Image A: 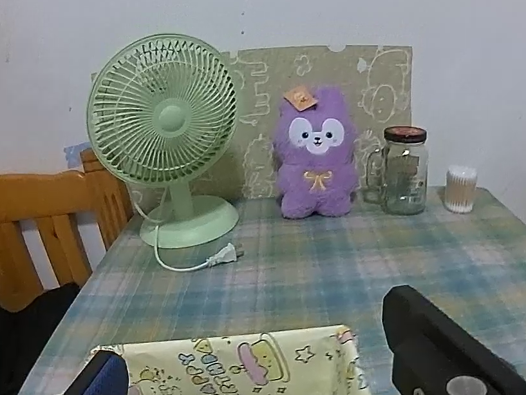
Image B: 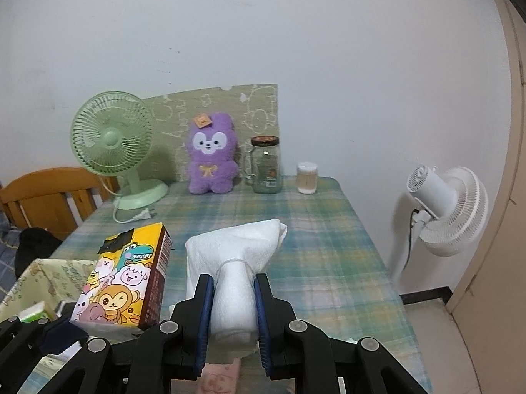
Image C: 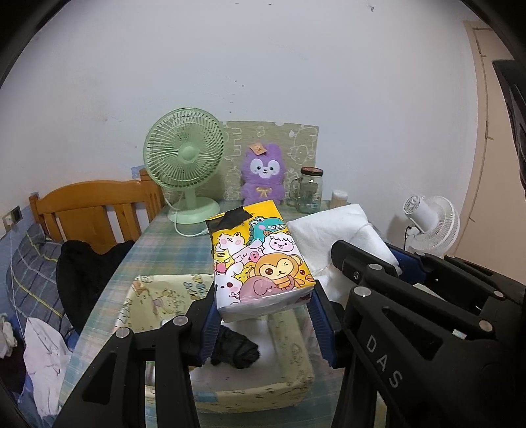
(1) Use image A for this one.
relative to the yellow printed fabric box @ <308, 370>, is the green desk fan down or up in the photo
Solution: up
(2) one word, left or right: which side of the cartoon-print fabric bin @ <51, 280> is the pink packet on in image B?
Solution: right
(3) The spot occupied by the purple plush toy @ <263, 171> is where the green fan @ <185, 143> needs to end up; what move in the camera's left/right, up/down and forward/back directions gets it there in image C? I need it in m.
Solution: right: 0.187 metres / down: 0.028 metres / forward: 0.177 metres
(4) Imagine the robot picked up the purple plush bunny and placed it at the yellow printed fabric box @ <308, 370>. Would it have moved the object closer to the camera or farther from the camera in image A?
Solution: closer
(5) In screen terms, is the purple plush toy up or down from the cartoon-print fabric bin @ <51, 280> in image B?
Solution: up
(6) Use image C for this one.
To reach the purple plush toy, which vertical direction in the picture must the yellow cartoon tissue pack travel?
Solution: up
